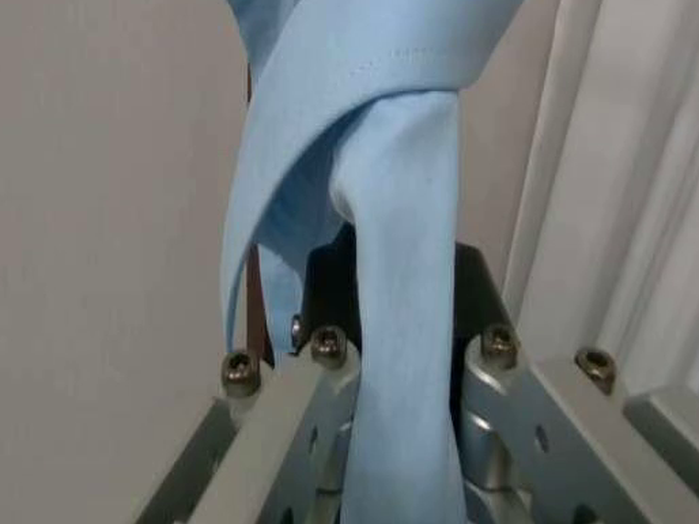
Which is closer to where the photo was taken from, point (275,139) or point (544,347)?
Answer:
Point (275,139).
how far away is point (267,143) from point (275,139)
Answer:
0.005m.
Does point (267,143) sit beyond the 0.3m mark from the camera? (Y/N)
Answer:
N.
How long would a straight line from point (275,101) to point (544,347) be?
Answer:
0.533m.
